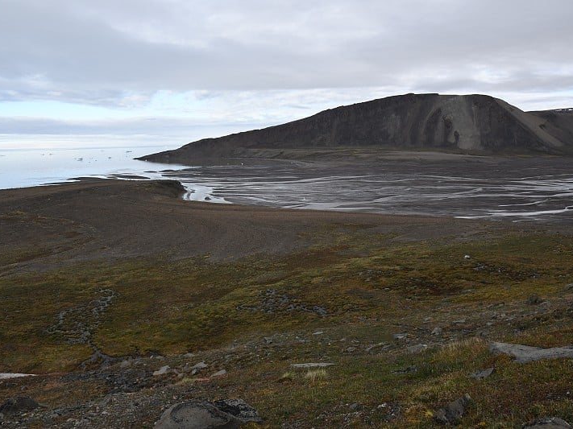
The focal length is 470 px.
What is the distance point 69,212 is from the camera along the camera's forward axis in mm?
74647

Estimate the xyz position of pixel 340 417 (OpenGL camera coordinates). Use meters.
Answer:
(1.16, -4.38, -10.02)

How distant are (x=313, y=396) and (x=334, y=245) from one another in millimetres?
36004

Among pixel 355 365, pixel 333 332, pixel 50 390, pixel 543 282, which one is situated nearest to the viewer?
pixel 355 365

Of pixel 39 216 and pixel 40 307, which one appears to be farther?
pixel 39 216

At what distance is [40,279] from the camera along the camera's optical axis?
130ft

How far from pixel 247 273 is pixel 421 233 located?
21.5 metres

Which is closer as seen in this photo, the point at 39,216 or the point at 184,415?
the point at 184,415

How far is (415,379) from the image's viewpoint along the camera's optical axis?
11.7m

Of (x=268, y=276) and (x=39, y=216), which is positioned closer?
(x=268, y=276)

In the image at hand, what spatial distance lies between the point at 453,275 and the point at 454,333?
15573 millimetres

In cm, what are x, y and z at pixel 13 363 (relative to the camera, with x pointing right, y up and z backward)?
(-1389, -759, -2385)

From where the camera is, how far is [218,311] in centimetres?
2961

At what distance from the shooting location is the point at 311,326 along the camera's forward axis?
2494cm

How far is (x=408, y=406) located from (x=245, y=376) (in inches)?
306

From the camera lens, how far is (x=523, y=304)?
21765 millimetres

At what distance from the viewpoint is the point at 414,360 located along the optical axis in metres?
13.5

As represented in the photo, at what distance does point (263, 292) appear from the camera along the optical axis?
32832 millimetres

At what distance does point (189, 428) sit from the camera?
9.79m

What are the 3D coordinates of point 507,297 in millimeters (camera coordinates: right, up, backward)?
(12091, -4549, -25364)

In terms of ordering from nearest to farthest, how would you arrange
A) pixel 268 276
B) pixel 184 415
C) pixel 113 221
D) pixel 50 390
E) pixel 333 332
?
pixel 184 415 → pixel 50 390 → pixel 333 332 → pixel 268 276 → pixel 113 221

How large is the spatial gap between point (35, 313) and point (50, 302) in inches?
88.0

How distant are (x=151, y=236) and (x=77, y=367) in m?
33.8
